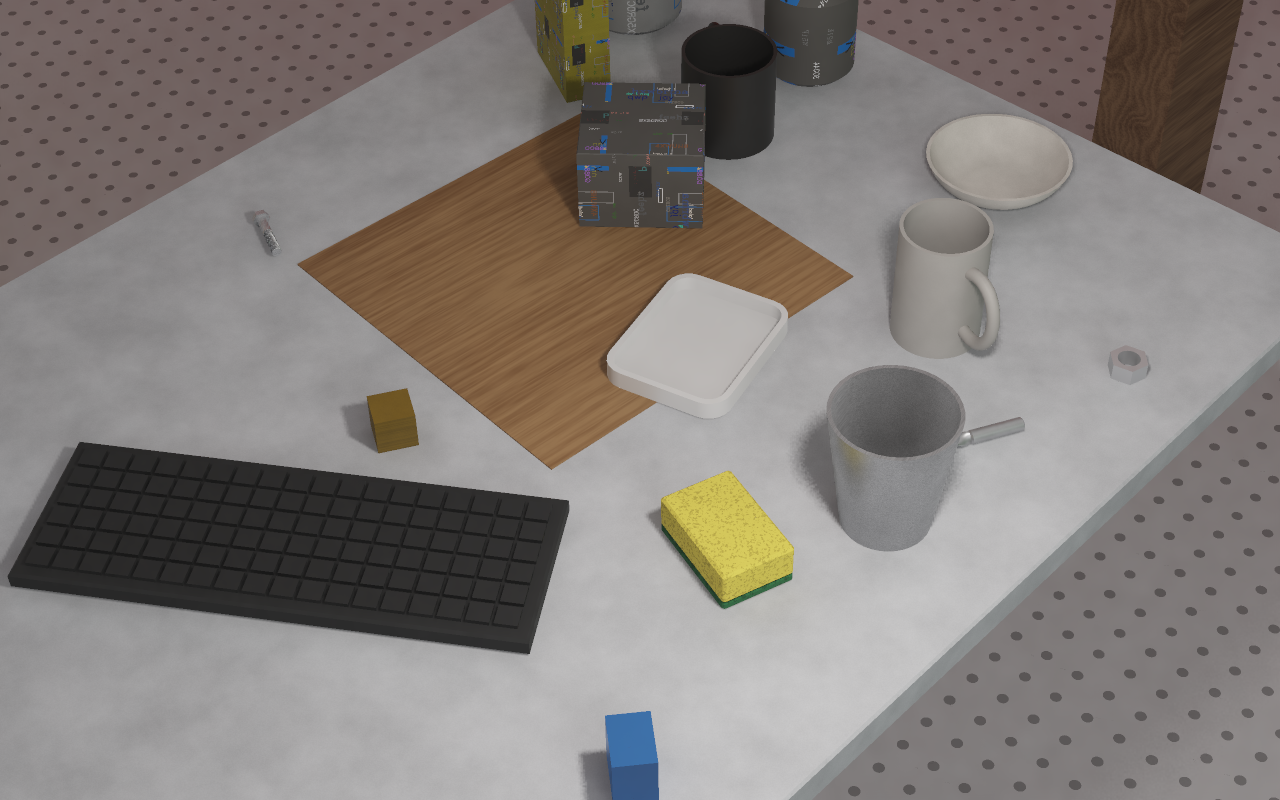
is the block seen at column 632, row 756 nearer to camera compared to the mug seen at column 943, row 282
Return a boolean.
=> true
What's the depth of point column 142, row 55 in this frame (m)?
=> 3.20 m
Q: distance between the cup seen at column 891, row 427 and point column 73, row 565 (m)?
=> 0.56 m
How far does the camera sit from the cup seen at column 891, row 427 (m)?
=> 1.39 m
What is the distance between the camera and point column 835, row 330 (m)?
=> 1.54 m
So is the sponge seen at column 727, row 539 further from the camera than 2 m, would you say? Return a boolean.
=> false
